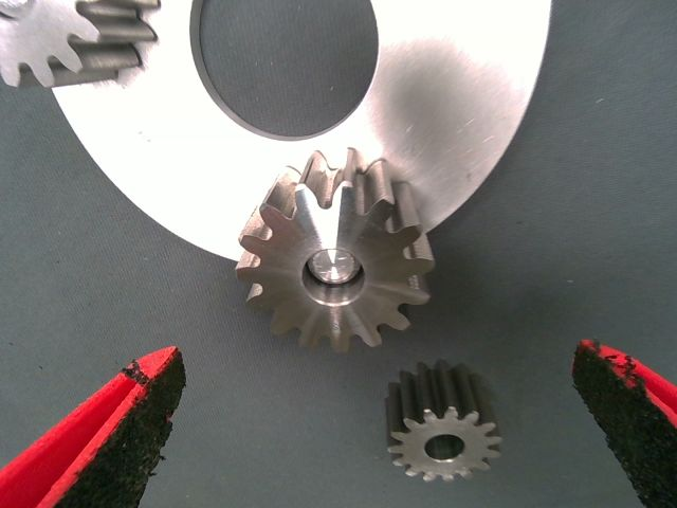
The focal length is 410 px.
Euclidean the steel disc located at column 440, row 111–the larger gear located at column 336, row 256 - 4.9 cm
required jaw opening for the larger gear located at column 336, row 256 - 4.5 cm
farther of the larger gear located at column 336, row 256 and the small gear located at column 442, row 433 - The small gear
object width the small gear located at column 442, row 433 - 4.0 cm
